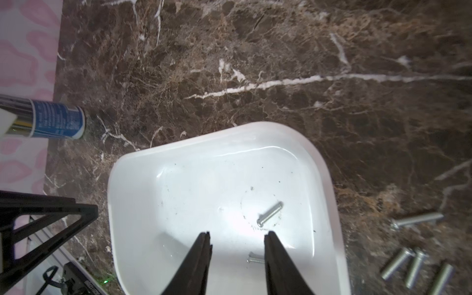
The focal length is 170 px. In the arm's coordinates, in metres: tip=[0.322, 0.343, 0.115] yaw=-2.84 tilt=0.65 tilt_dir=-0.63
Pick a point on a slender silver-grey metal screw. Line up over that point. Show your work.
Slender silver-grey metal screw: pixel (264, 217)
Going straight down, the gripper lands at: (272, 200)
Error right in the image ≈ -0.009 m
Error up in the image ≈ -0.018 m
Image right, in the arm's axes = (cos(yaw), sin(yaw)) = (cos(-2.84), sin(-2.84)) = (-0.955, -0.297)
Image up, in the arm's axes = (-sin(yaw), cos(yaw)) = (0.297, -0.955)
Move = error right × image right + error up × image up = -0.009 × (-0.955, -0.297) + (-0.018) × (0.297, -0.955) = (0.003, 0.020) m
Target = tip + move = (0.322, 0.343) + (0.003, 0.020) = (0.325, 0.363) m
Length of the move = √(0.003² + 0.020²) = 0.02022 m
Lined up before the move (within 0.02 m)? 0.02022 ≥ 0.02, so no
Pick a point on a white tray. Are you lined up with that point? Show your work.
White tray: pixel (185, 187)
Going straight down, the gripper lands at: (272, 200)
Error right in the image ≈ -0.121 m
Error up in the image ≈ 0.004 m
Image right, in the arm's axes = (cos(yaw), sin(yaw)) = (cos(-2.84), sin(-2.84)) = (-0.955, -0.297)
Image up, in the arm's axes = (-sin(yaw), cos(yaw)) = (0.297, -0.955)
Move = error right × image right + error up × image up = -0.121 × (-0.955, -0.297) + 0.004 × (0.297, -0.955) = (0.117, 0.032) m
Target = tip + move = (0.322, 0.343) + (0.117, 0.032) = (0.439, 0.375) m
Length of the move = √(0.117² + 0.032²) = 0.121 m
Lined up (within 0.02 m)? 0.121 ≥ 0.02, so no
